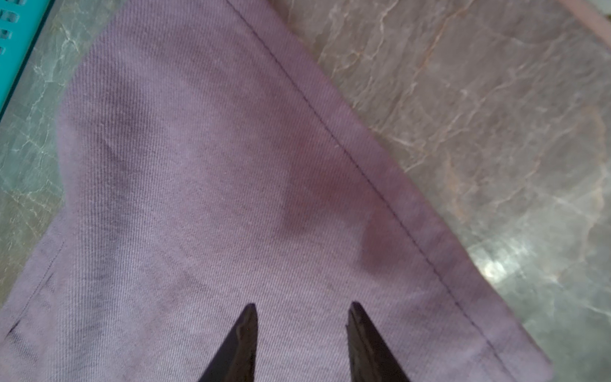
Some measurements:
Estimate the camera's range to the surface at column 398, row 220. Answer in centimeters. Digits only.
11.3
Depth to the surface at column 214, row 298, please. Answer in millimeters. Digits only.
138
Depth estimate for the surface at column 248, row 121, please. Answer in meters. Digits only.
0.121
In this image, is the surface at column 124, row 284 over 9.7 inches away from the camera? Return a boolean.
false
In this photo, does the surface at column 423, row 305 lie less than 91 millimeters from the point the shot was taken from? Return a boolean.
false
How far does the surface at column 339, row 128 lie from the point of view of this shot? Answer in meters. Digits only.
0.113
